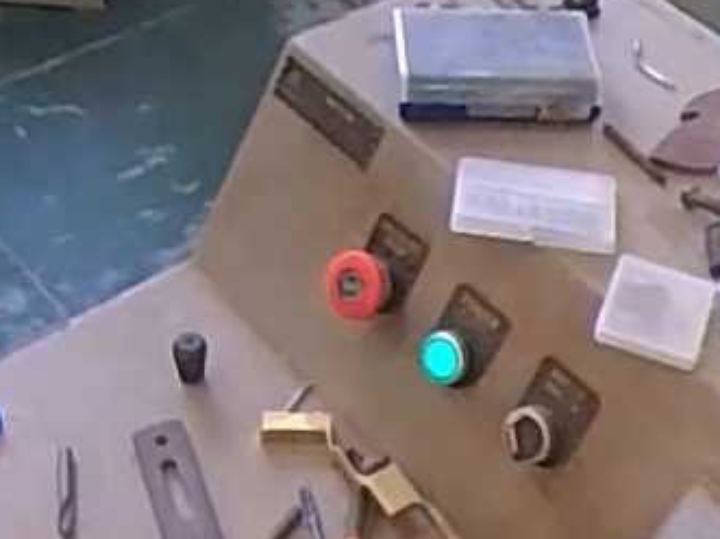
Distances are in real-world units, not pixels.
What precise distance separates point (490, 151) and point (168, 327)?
246 mm

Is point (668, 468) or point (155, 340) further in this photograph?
point (155, 340)

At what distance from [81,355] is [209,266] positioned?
0.101m

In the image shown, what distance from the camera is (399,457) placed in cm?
75.5

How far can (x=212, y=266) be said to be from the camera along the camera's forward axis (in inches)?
34.02

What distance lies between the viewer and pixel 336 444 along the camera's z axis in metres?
0.756

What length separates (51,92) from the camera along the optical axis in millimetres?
2407

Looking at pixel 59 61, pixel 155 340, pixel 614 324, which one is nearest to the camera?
pixel 614 324

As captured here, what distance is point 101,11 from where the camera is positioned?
2.537 m

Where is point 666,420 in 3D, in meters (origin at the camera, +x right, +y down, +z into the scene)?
(0.154, 0.076, 0.643)

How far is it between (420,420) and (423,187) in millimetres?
134

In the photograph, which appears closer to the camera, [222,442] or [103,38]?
[222,442]

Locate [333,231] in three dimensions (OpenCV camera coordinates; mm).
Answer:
(-16, -23, 797)

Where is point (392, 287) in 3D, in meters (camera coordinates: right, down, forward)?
(0.019, 0.011, 0.753)

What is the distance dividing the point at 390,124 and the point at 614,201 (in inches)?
5.54

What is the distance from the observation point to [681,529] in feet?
2.073

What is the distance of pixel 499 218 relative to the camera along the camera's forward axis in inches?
27.25

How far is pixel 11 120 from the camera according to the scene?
93.05 inches

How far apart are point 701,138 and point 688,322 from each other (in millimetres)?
156

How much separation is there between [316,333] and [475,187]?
0.536 feet

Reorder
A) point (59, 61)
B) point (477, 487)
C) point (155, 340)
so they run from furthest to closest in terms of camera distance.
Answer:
point (59, 61) → point (155, 340) → point (477, 487)

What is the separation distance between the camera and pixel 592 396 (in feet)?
2.214

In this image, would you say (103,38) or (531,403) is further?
(103,38)
